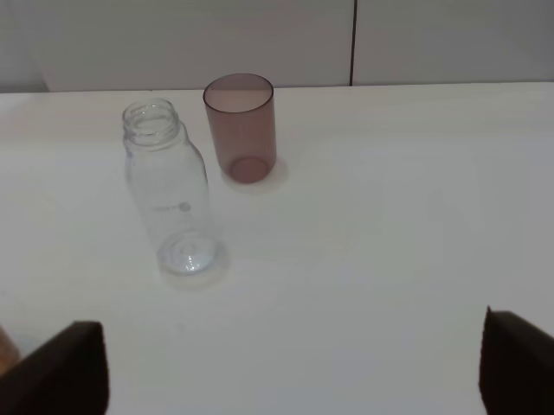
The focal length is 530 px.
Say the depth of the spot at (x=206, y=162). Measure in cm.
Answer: 60.9
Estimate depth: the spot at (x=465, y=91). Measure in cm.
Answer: 69.0
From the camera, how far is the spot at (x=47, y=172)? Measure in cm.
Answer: 60.7
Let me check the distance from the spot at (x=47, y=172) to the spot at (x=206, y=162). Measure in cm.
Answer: 18.1
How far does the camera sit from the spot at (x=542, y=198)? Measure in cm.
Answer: 54.8
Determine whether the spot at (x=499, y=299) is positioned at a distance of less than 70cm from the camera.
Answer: Yep
